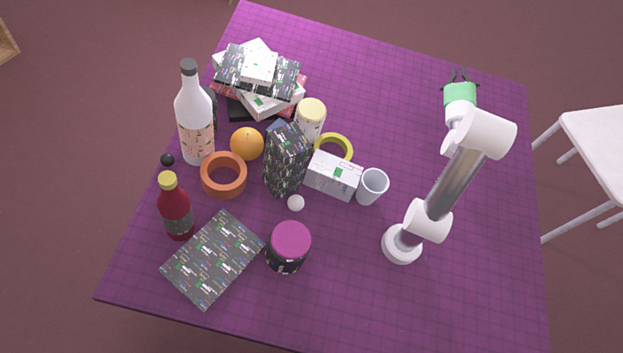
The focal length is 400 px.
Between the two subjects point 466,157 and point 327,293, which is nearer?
point 466,157

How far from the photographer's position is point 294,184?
3.072ft

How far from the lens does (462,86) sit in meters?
1.055

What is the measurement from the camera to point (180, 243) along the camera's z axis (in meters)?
0.868

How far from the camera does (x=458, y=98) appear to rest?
1045 millimetres

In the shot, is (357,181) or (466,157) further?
(357,181)

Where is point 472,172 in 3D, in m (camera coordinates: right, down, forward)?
(0.289, -0.007, 0.719)

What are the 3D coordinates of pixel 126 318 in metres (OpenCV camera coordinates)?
(-0.657, 0.505, 1.423)

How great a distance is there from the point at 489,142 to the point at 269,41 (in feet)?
2.545

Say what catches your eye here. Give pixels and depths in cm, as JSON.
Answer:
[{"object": "jar", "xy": [288, 247], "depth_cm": 79.2}, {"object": "can", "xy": [311, 118], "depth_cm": 96.0}, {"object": "ball", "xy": [167, 159], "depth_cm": 92.6}]

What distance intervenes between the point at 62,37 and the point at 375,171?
185.2cm

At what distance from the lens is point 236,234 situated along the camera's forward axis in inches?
34.76

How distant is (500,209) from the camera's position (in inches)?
41.88

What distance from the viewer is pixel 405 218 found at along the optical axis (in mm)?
842

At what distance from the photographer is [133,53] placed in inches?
79.18

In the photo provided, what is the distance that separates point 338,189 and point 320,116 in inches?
7.11

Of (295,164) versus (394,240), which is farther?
(394,240)

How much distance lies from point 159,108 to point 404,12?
1.648 m
